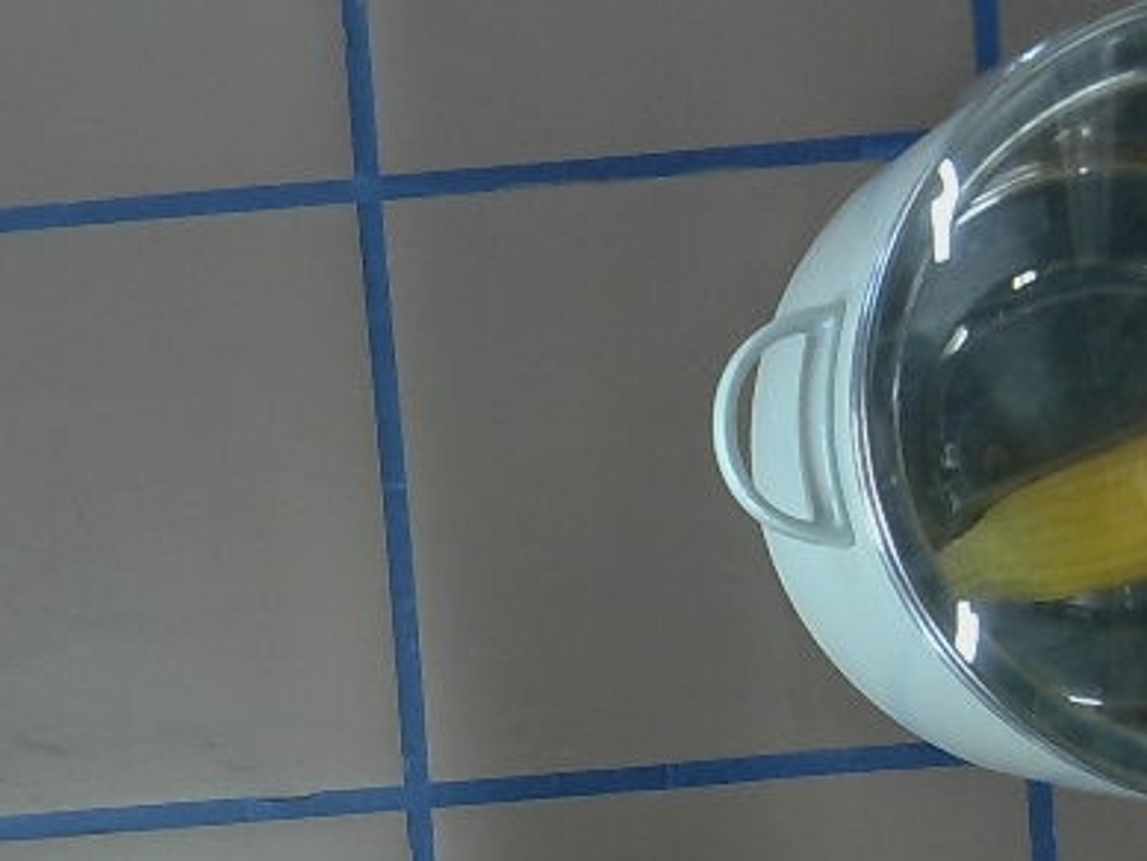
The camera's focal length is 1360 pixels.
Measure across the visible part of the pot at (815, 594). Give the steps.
Real size ≈ 22.1 cm
Opposite edges: (1026, 51), (1026, 776)
Apparent size = 776 - 51 = 725 px
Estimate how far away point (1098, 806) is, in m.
0.525
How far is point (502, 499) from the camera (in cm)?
53.0
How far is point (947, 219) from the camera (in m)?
0.404
